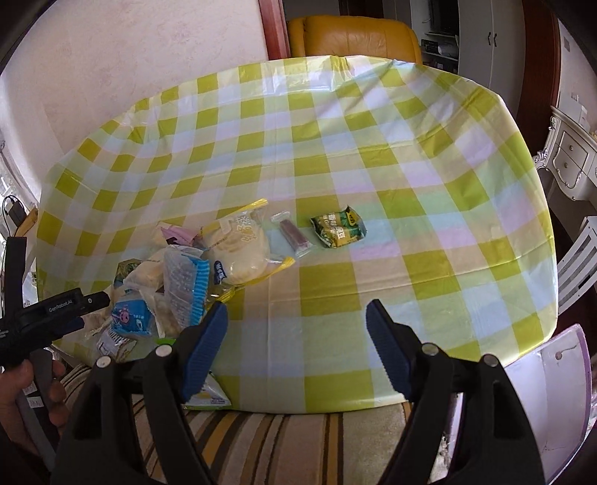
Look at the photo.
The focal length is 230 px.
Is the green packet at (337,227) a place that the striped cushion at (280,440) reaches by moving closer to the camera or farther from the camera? Farther.
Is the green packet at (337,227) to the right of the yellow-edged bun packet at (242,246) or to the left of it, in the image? Right.
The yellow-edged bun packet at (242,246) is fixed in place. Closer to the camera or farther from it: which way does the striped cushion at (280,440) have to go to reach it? Farther.
